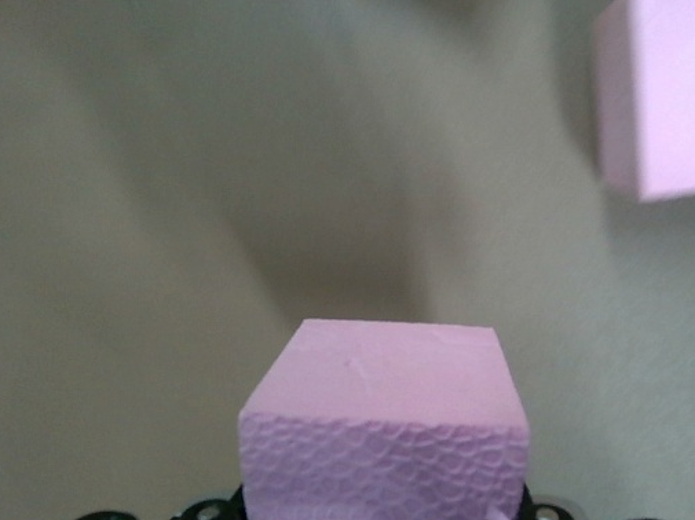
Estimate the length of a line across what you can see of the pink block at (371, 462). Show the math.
Actual size ≈ 5.8 cm
Opposite edges: (241, 462), (526, 462)
Apparent size = 526 − 241 = 285 px
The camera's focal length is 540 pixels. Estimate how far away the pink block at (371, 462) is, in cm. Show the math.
Distance = focal length × actual size ÷ apparent size = 540 × 5.8 ÷ 285 = 11.0 cm
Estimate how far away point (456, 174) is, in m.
0.227
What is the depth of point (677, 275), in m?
0.229
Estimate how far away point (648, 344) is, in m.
0.237
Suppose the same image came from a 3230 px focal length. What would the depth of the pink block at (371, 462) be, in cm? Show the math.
Distance = focal length × actual size ÷ apparent size = 3230 × 5.8 ÷ 285 = 65.7 cm
